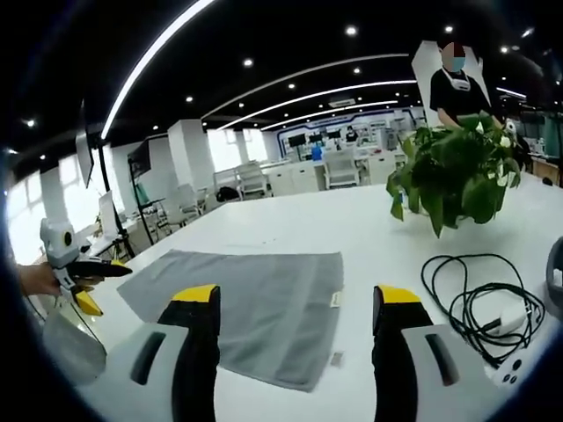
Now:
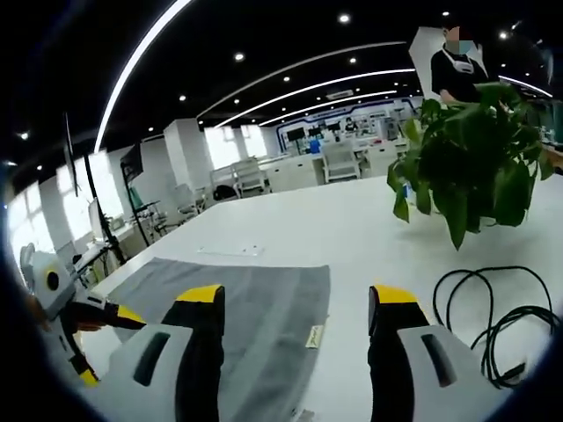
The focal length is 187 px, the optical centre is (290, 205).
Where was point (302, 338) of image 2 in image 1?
[327, 300]
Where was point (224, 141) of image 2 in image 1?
[227, 143]
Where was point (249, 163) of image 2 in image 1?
[252, 166]
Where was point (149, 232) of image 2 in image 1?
[151, 229]
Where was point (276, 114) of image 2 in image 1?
[278, 120]
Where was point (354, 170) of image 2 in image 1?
[353, 178]
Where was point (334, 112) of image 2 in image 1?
[335, 119]
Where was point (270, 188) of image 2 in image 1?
[272, 192]
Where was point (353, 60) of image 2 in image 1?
[357, 70]
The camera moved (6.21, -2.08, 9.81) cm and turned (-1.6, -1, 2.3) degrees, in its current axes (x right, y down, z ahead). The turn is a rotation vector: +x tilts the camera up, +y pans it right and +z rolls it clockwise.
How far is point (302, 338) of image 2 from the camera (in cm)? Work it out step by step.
Same point in image 1: (327, 300)
Lens distortion: too large to triangulate
Depth by eye ≈ 21.3 cm
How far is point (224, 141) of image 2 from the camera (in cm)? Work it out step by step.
Same point in image 1: (227, 143)
Lens distortion: too large to triangulate
Depth by eye ≈ 572.6 cm
